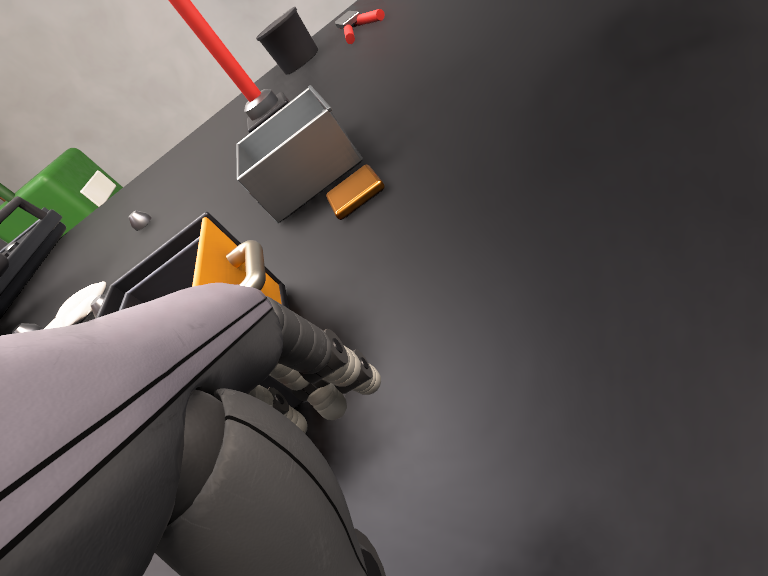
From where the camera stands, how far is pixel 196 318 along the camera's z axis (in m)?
0.086

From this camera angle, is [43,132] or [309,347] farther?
[43,132]

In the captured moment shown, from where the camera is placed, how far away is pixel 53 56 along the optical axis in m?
3.033

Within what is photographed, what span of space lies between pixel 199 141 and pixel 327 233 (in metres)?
1.175

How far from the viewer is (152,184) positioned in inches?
55.32

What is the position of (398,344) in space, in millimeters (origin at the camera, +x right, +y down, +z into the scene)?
(11, 44, 335)

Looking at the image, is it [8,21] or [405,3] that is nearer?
[405,3]

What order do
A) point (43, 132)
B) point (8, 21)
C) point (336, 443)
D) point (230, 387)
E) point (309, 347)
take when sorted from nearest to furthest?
point (230, 387), point (309, 347), point (336, 443), point (8, 21), point (43, 132)

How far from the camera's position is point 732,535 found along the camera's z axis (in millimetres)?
169

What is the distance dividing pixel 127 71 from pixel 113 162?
727 mm

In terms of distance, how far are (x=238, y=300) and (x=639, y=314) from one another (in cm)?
23.3

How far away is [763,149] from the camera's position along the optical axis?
0.897ft

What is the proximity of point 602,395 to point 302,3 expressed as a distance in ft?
12.650

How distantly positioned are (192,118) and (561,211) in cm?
381.9

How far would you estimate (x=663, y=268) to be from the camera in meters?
0.257

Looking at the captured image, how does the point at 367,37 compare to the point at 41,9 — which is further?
the point at 41,9

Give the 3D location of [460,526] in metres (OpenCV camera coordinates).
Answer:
(0.040, 0.126, 0.225)

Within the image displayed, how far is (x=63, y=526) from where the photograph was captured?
0.044 meters

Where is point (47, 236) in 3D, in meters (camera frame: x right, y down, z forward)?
(-1.286, -0.197, 1.628)

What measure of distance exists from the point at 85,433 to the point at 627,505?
21.9 cm

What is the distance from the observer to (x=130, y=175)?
3.582m

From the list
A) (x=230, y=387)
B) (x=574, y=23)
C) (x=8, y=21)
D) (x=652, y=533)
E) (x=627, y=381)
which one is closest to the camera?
(x=230, y=387)

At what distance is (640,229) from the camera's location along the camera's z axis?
11.18 inches
